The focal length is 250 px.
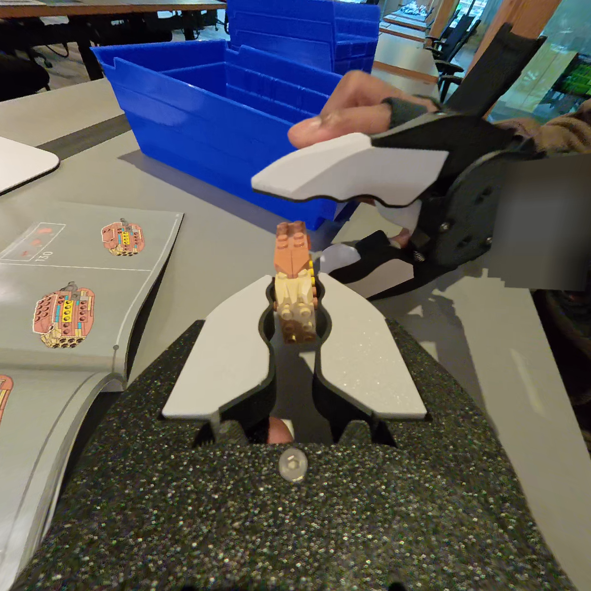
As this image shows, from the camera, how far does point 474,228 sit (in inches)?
5.87

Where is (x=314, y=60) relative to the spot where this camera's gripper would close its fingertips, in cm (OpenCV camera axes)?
(4.1, -48.0, 37.3)

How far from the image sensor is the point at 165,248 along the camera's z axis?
0.235 metres

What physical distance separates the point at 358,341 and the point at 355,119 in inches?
4.27

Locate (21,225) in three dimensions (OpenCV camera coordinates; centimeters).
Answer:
(-25.5, -6.6, 23.1)

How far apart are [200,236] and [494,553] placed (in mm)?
275

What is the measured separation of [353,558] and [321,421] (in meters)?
0.135

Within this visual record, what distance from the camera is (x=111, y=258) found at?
0.217 metres

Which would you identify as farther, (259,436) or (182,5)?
(182,5)

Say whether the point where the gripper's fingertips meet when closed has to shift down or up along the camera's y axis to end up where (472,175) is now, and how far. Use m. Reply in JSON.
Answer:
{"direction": "up", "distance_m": 0.051}

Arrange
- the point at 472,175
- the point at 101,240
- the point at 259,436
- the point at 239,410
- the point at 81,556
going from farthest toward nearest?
the point at 101,240 > the point at 259,436 > the point at 472,175 > the point at 239,410 > the point at 81,556

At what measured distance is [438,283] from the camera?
26.4 cm

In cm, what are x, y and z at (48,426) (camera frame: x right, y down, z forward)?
(-11.6, 6.1, 11.6)

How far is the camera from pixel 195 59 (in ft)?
1.137

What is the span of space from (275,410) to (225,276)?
0.125 m

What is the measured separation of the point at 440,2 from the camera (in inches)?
157.37

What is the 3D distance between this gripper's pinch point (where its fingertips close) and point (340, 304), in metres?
0.048

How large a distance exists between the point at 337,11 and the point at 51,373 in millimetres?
888

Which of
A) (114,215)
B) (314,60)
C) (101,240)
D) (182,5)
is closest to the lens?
(101,240)

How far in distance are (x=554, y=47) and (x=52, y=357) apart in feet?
20.735

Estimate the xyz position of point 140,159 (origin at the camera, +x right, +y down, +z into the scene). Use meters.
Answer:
(-0.206, -0.180, 0.329)

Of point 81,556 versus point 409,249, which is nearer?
point 81,556

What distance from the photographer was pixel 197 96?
0.231 m

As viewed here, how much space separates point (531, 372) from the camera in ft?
0.698

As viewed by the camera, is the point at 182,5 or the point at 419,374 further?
the point at 182,5

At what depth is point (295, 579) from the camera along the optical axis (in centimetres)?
3.7

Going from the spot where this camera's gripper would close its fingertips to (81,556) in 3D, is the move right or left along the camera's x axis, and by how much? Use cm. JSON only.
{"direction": "left", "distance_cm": 3.3}
